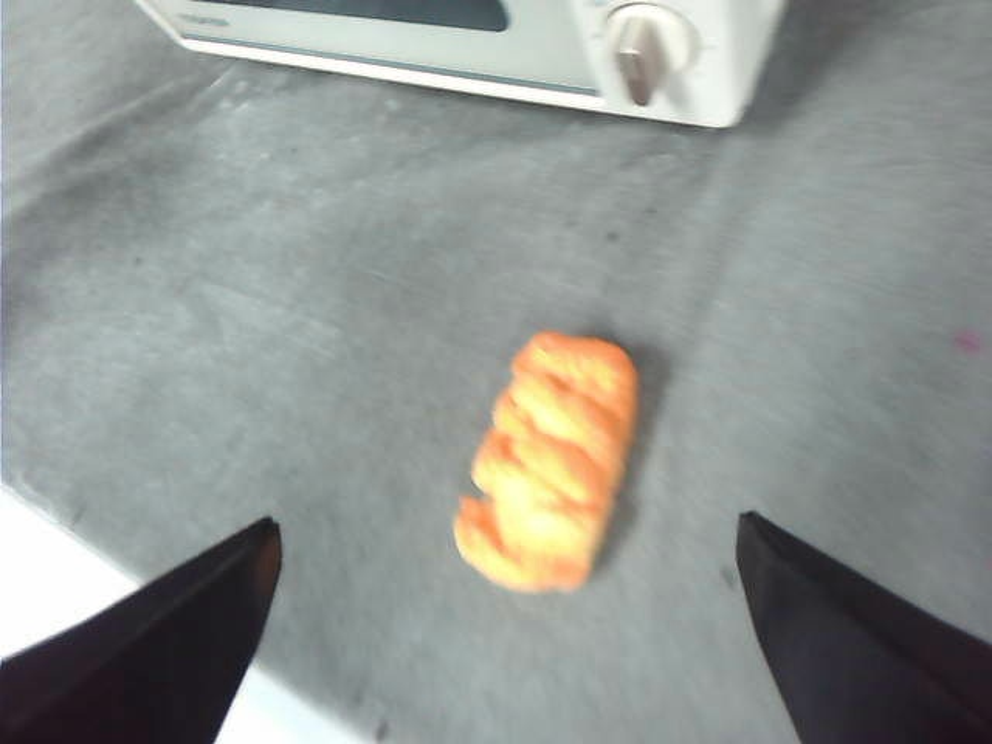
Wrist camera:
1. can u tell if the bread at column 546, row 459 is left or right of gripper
Right
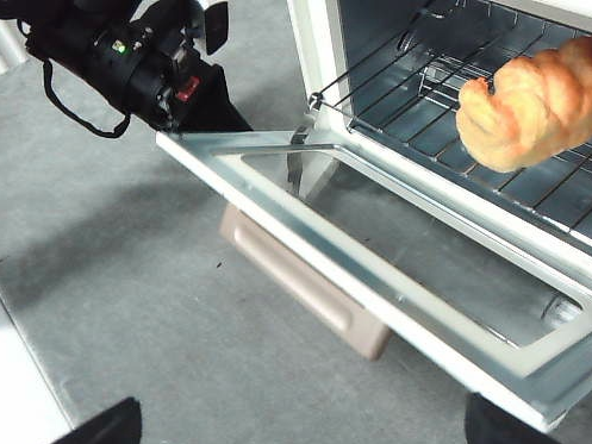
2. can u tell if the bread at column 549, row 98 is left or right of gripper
Right
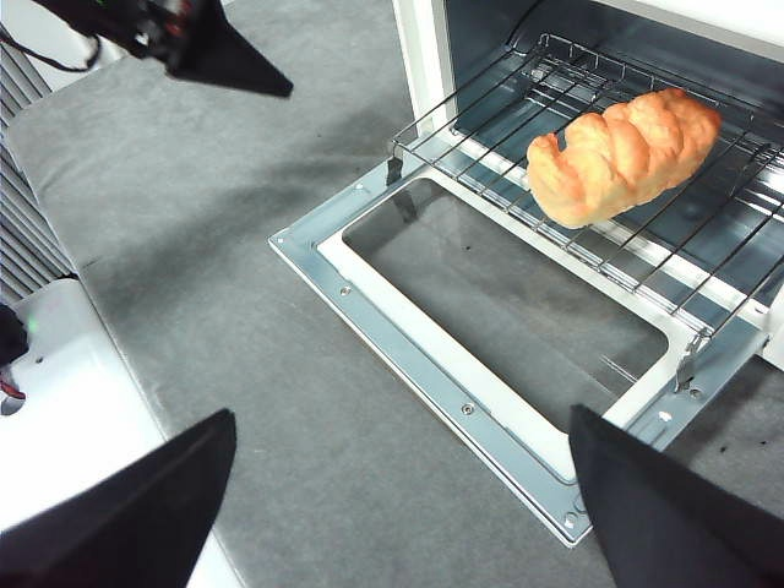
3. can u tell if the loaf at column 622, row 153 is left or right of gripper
Right
